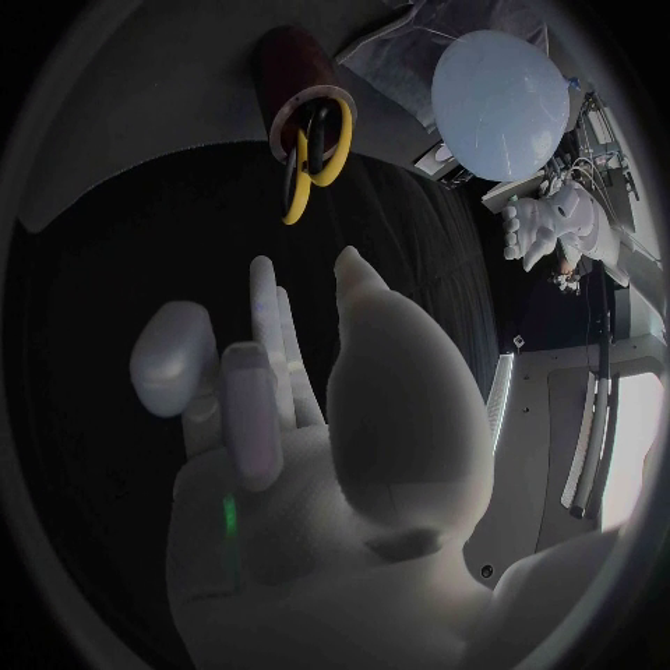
Input: Is the spot at (448, 306) at a shallower depth than the spot at (464, 256)? Yes or no?
Output: yes
Input: How far is the spot at (228, 327) from me, looking through this camera in metres? Digits only.
Output: 0.459
Input: Distance of the spot at (205, 182) from the lens in metres? Digits only.
Output: 0.418
Input: Would you say the spot at (240, 277) lies more than 0.75 meters from where the camera is? Yes or no?
Output: no
